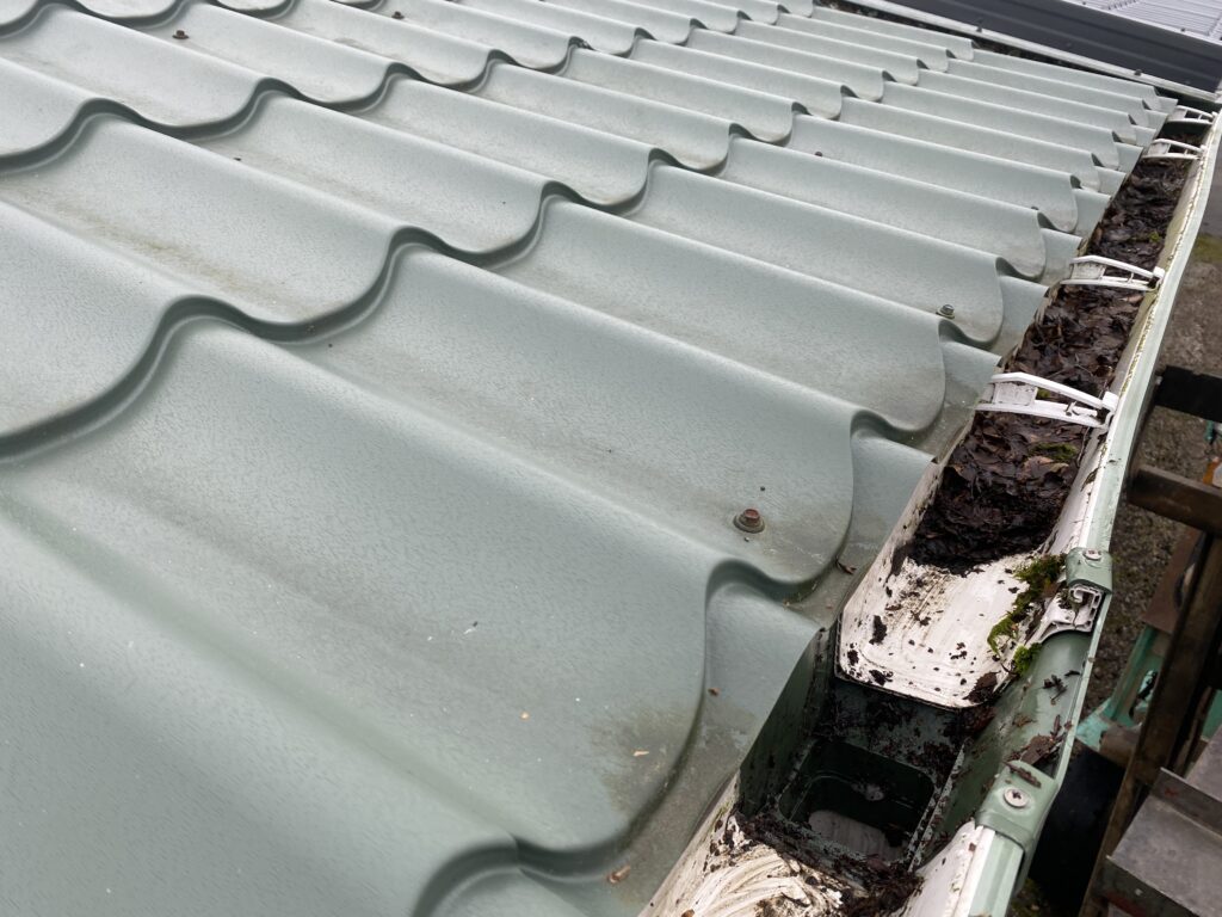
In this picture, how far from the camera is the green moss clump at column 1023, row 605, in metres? 1.073 metres.
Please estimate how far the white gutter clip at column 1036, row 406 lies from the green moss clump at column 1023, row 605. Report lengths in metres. 0.229 metres.
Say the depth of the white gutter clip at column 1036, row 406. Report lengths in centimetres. 122.4 centimetres.
